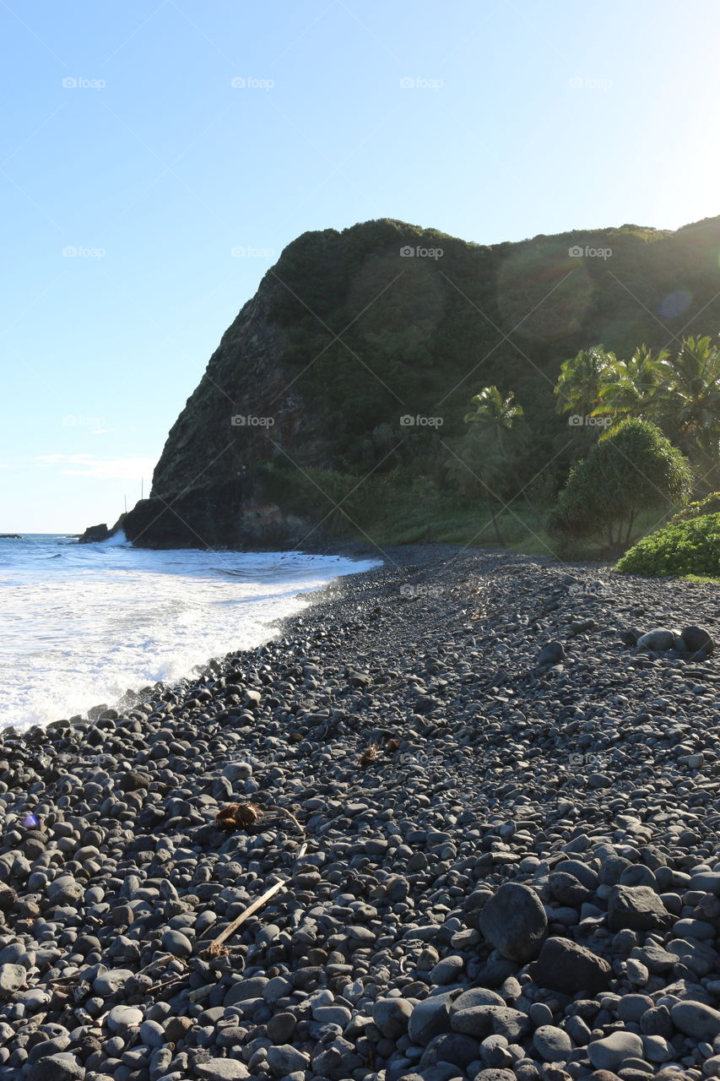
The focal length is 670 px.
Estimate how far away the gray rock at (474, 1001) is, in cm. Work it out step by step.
Edges: (450, 1009), (505, 1002)
Physical size ≈ 23.8 cm
Apparent size = √((505 − 450)² + (1009 − 1002)²) = 55 px
Depth = focal length × physical size / apparent size = 670 × 23.8 / 55 = 289.9 cm
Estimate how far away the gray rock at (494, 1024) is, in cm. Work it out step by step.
Edges: (450, 1021), (530, 1025)
Physical size ≈ 32.1 cm
Apparent size = √((530 − 450)² + (1025 − 1021)²) = 80 px
Depth = focal length × physical size / apparent size = 670 × 32.1 / 80 = 268.8 cm
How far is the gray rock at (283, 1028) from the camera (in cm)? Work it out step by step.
Edges: (282, 1012), (282, 1044)
Physical size ≈ 14.4 cm
Apparent size = 1044 − 1012 = 32 px
Depth = focal length × physical size / apparent size = 670 × 14.4 / 32 = 301.5 cm
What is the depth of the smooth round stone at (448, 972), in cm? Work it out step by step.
Edges: (459, 956), (436, 984)
Physical size ≈ 17.5 cm
Apparent size = √((459 − 436)² + (984 − 956)²) = 36 px
Depth = focal length × physical size / apparent size = 670 × 17.5 / 36 = 325.7 cm
